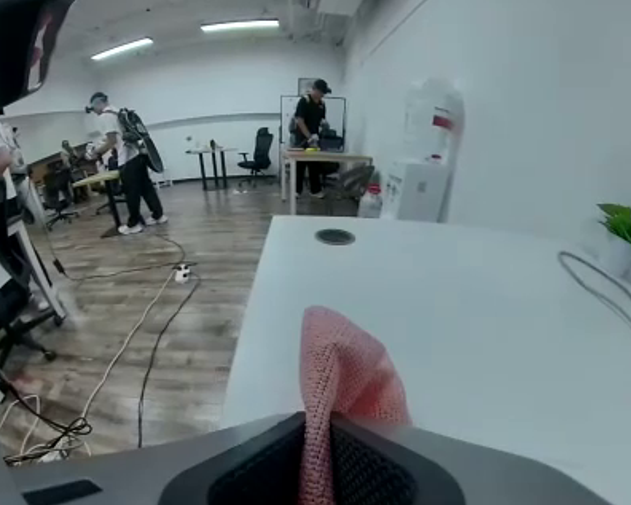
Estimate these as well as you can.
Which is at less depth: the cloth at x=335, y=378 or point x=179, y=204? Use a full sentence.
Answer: Of the cloth at x=335, y=378 and point x=179, y=204, the shallower in depth is the cloth at x=335, y=378.
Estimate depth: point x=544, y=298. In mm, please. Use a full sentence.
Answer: Point x=544, y=298 appears at a camera distance of 270 millimeters.
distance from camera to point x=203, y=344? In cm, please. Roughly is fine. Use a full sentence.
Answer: The z-distance from the camera to point x=203, y=344 is 117 centimeters.
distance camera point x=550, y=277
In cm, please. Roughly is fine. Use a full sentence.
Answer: Measured from the camera, point x=550, y=277 is 33 centimeters away.
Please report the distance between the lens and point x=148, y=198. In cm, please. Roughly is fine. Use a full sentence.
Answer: The range from the camera to point x=148, y=198 is 284 centimeters.
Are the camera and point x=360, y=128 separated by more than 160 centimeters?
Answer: yes
